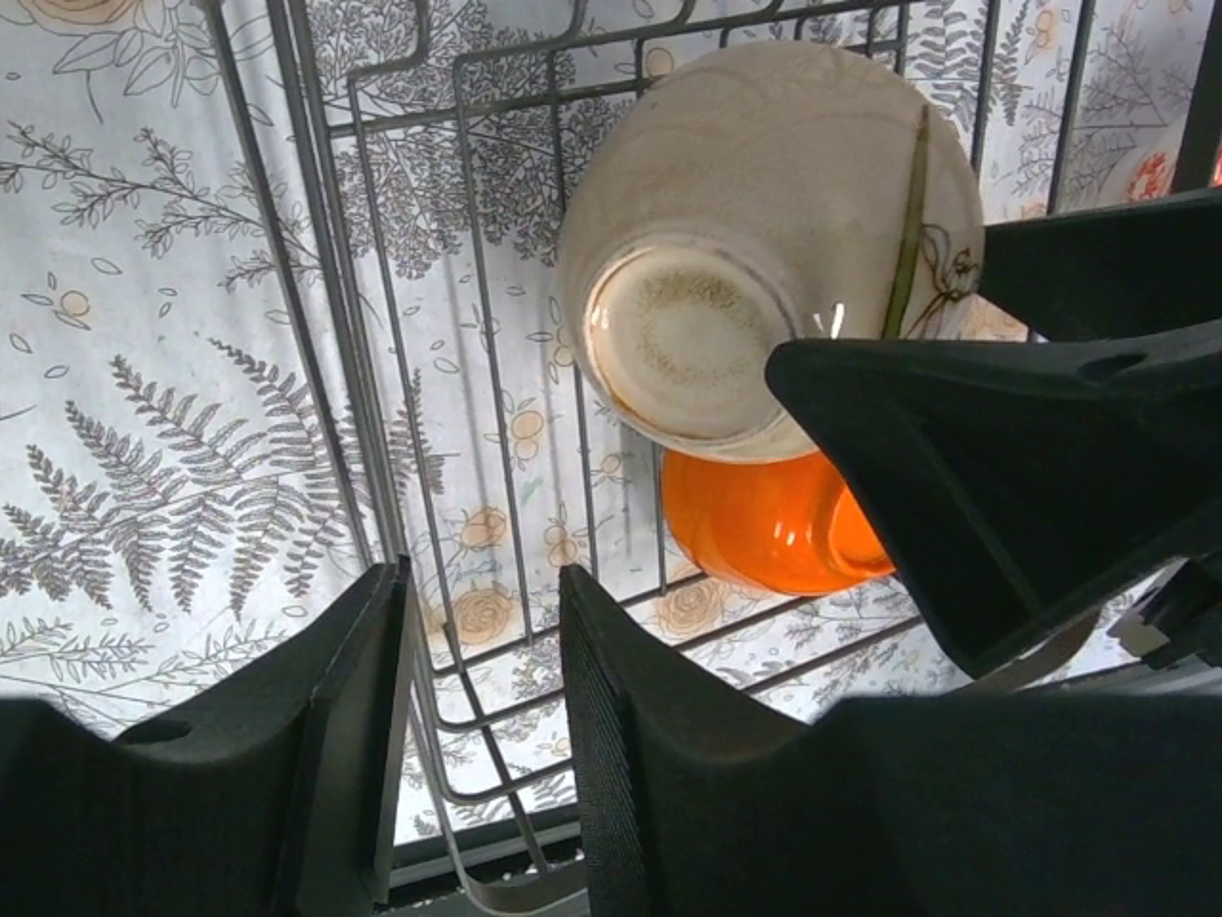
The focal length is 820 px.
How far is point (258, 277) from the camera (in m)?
0.255
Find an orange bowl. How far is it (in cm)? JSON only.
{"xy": [766, 520], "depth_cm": 28.6}
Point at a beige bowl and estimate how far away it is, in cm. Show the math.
Pixel: (734, 230)
Endpoints: (590, 378), (930, 112)
Span in pixels = √((930 − 590)² + (378 − 112)²) = 432 px
Physical span ≈ 9.6 cm
Distance = focal length × physical span / span in pixels = 820 × 9.6 / 432 = 18.2 cm
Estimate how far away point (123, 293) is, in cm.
24.2
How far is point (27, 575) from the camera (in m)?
0.262
